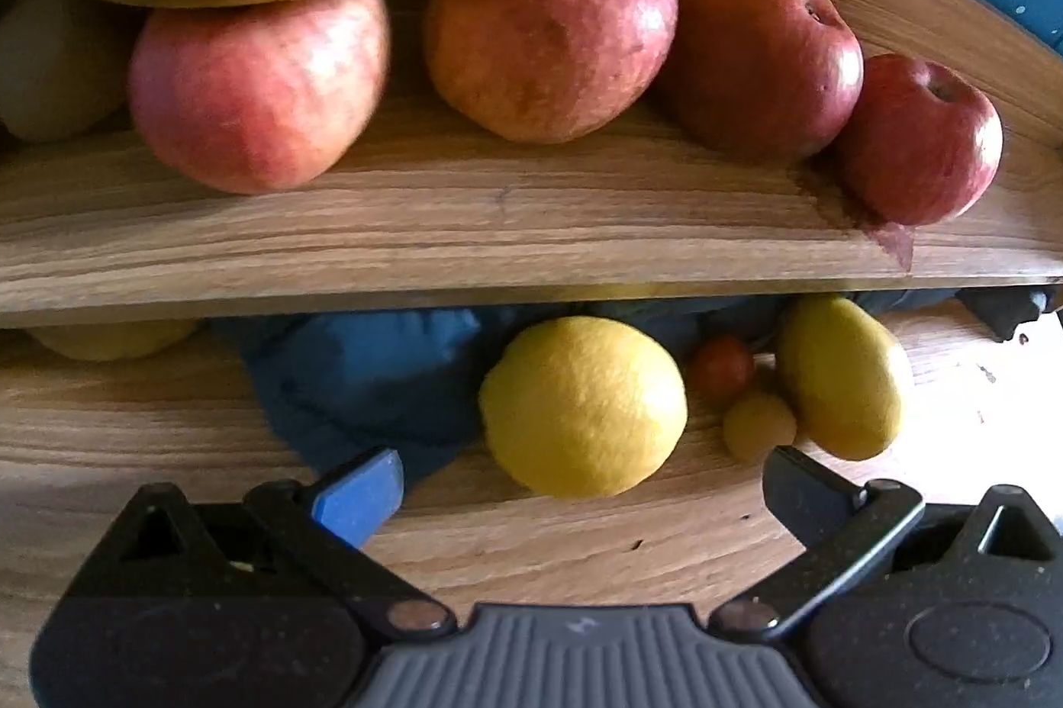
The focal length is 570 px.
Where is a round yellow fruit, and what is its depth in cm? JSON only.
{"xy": [584, 410], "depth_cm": 14.9}
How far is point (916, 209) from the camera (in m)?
0.17
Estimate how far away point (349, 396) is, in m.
0.15
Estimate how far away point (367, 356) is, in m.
0.14
